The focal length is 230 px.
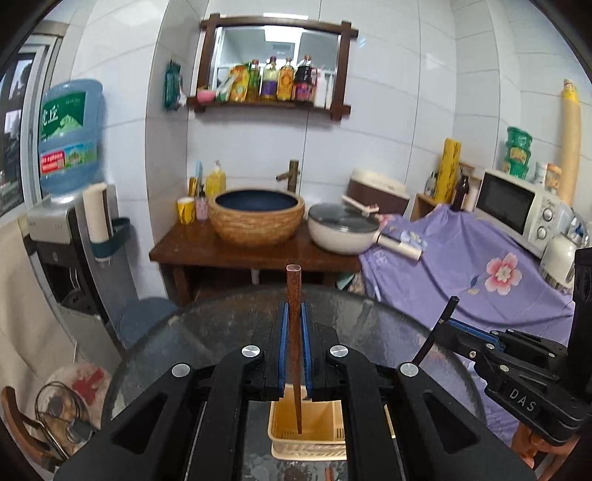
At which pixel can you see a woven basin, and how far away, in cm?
(257, 218), 73.6 cm

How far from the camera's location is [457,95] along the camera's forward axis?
87.5cm

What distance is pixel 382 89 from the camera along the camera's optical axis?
0.905 meters

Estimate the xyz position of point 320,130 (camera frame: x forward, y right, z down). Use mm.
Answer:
(1007, 122, -581)

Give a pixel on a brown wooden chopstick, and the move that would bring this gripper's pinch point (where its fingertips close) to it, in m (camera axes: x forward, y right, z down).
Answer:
(294,296), offset (-0.014, 0.000, -0.010)

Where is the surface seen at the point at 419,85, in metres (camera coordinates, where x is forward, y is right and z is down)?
(0.883, 0.688, -0.911)

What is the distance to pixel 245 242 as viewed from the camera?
2.603 ft

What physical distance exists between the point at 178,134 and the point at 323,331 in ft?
3.548

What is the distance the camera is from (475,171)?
84.4 cm

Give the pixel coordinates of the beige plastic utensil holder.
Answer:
[307,440]

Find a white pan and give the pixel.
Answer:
(342,229)

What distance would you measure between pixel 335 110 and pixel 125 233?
1019mm

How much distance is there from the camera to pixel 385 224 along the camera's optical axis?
2.890 ft

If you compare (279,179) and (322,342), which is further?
(279,179)

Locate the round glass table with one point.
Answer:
(229,333)

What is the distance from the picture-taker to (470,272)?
701mm

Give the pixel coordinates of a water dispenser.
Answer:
(67, 222)

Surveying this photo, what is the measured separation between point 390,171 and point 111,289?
1.454m

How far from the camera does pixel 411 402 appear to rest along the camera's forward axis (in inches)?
1.92

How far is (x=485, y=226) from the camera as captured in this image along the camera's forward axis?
28.54 inches

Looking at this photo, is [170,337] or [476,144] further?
[476,144]

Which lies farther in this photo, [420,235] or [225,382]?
[420,235]

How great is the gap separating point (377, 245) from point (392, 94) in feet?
2.728
